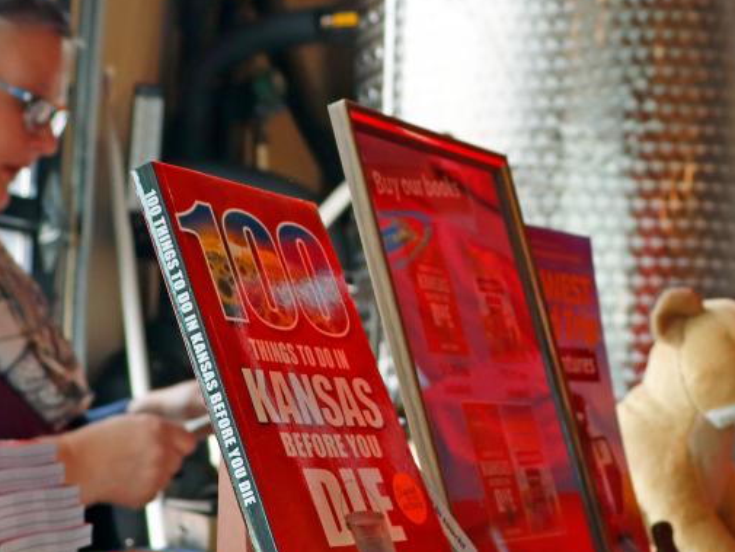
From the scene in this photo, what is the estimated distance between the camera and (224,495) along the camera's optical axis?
101 cm

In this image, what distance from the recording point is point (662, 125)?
9.02 ft

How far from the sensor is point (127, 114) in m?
3.57

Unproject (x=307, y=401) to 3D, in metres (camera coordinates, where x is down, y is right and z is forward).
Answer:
(0.07, -0.03, 0.99)

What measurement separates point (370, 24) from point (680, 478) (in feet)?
5.49

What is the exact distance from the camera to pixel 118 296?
3.57 m

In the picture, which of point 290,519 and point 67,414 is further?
point 67,414

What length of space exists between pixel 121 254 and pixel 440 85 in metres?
0.85

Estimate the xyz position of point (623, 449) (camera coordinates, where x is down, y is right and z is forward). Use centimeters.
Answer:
(16, 23, 152)

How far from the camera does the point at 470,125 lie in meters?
2.86

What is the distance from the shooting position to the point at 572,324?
4.88 ft

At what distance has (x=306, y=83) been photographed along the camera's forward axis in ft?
12.7

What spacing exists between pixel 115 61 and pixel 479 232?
7.74 feet

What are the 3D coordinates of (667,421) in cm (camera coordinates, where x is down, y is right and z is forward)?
(15, 30, 171)

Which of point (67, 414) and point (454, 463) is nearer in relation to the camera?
point (454, 463)

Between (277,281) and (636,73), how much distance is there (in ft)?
6.01

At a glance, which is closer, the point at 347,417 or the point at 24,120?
the point at 347,417

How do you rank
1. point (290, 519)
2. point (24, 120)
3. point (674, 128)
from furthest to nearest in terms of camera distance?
point (674, 128), point (24, 120), point (290, 519)

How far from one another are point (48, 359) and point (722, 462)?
971 mm

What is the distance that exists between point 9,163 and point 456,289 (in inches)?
46.1

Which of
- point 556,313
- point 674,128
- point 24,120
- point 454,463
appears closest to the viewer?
point 454,463

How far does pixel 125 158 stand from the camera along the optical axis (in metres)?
3.55

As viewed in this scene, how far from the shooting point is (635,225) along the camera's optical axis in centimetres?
275
